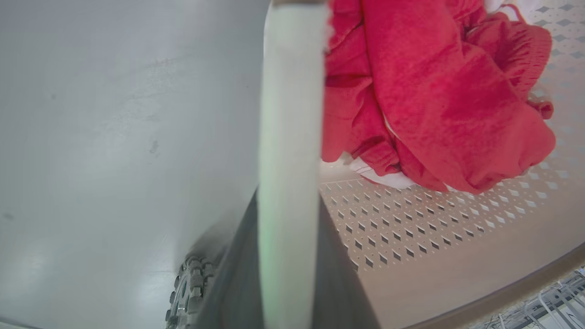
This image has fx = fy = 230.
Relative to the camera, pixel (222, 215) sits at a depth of 0.410m.
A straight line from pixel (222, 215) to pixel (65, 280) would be 0.341m long.
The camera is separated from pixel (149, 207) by 0.365m.
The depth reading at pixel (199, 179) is 0.357m.
